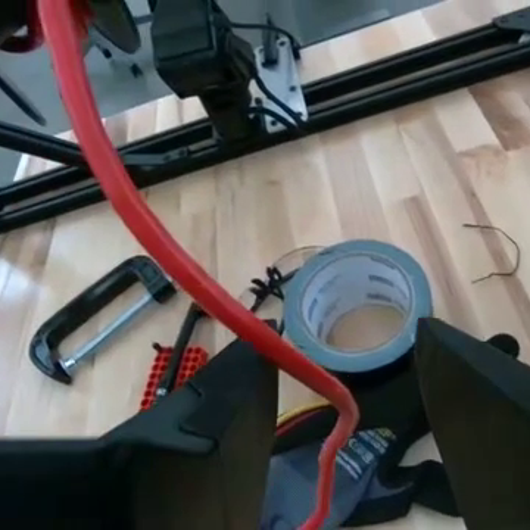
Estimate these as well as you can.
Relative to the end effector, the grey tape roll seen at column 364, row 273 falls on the right.
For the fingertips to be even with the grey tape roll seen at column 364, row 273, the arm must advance 0.25 m.
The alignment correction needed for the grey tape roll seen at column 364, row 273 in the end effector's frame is 0.04 m to the right and 0.09 m down.
